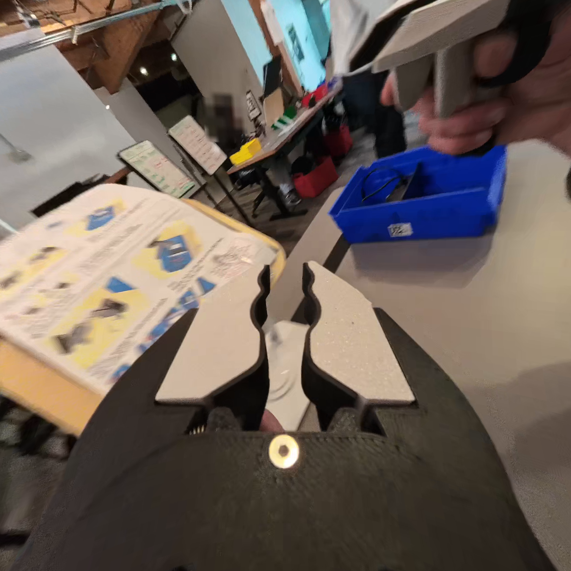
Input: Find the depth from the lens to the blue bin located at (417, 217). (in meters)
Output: 0.452 meters
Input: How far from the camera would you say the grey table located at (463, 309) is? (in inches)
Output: 14.0 inches
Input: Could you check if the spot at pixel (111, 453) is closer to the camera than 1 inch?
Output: no
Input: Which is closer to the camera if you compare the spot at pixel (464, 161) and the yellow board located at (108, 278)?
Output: the yellow board located at (108, 278)
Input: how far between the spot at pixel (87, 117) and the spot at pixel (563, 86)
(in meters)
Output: 5.109 meters
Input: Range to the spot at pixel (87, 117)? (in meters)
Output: 3.504 meters
